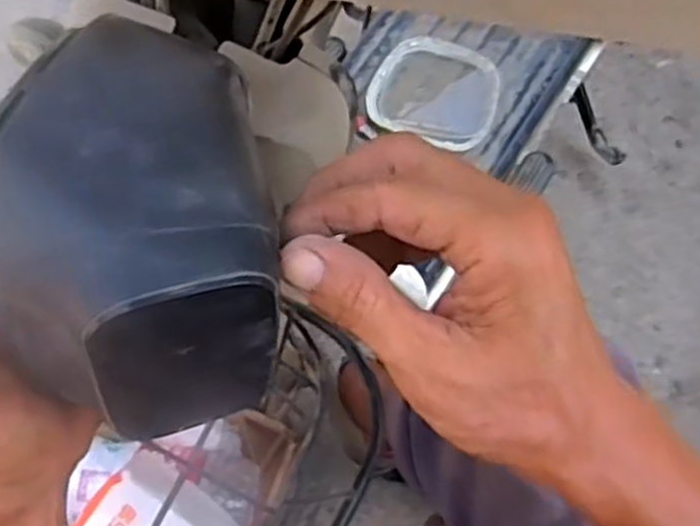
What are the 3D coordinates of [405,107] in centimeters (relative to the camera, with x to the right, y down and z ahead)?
(6.3, -17.6, 90.8)

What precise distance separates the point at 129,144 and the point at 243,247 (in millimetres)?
50

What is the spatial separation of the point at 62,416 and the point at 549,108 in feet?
2.422

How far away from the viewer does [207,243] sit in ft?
0.829

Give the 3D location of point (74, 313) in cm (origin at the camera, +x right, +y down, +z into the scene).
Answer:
(-8.6, 1.6, 24.9)

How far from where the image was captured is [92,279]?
0.793ft

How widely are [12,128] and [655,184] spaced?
1192mm

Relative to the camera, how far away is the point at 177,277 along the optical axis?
25.0 cm

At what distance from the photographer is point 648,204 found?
50.31 inches

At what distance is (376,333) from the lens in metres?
0.266

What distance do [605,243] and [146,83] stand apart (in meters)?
1.035

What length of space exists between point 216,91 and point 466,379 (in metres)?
0.135

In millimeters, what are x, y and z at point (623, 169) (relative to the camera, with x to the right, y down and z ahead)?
(427, -146, 1264)

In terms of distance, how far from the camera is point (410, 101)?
91.1 centimetres

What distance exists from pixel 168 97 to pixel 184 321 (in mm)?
78

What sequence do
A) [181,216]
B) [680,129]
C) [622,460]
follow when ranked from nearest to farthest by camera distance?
[181,216], [622,460], [680,129]

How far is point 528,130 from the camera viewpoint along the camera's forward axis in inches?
36.09

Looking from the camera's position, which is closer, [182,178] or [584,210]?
[182,178]

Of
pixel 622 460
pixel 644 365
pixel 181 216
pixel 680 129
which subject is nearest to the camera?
pixel 181 216

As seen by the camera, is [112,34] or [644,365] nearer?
[112,34]

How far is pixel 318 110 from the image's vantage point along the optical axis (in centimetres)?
39.0

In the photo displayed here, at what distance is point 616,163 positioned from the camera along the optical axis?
122.6 cm

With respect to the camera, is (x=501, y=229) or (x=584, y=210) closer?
(x=501, y=229)
